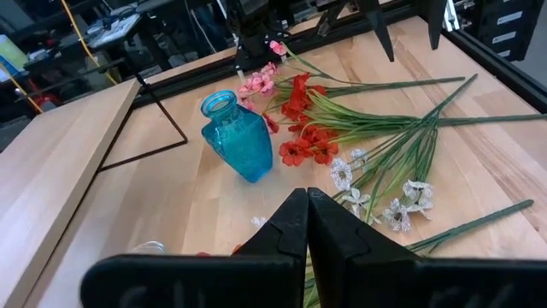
The surface at (x=216, y=168) is how far from the camera?
Approximately 45.8 cm.

From the camera, how far is the surface at (x=452, y=49)?
Approximately 47.9 cm.

Which one is farther, camera-wise: the surface at (x=363, y=279) or the surface at (x=464, y=68)?
The surface at (x=464, y=68).

whether the surface at (x=373, y=25) is farther from the viewer than the surface at (x=16, y=107)
Answer yes or no.
No.

